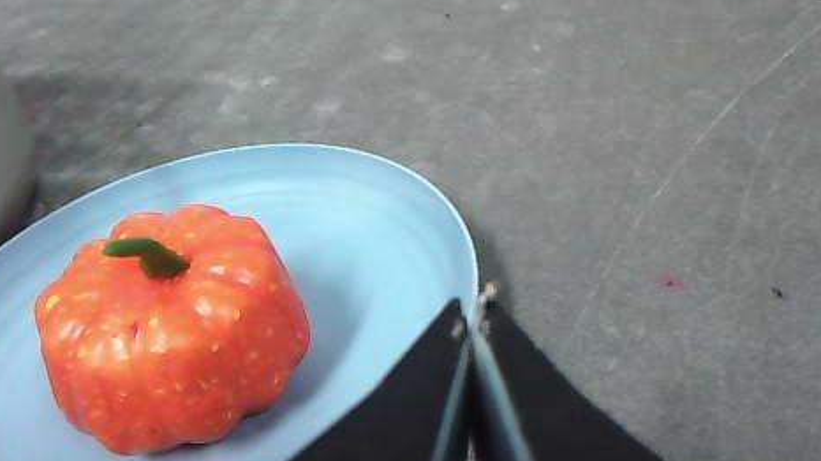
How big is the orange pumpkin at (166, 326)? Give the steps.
True size: about 6.7 cm
Edges: (109, 239), (232, 426)
Size in pixels = sqrt((232 - 109)^2 + (426 - 239)^2) = 224 px
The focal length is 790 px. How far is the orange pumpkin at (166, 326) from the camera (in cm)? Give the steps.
Depth = focal length * true size / size in pixels = 790 * 6.7 / 224 = 23.6 cm
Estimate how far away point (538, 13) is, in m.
0.491
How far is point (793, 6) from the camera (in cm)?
45.6
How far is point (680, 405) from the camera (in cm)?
25.0
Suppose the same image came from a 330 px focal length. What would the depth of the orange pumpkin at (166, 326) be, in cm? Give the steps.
Depth = focal length * true size / size in pixels = 330 * 6.7 / 224 = 9.9 cm
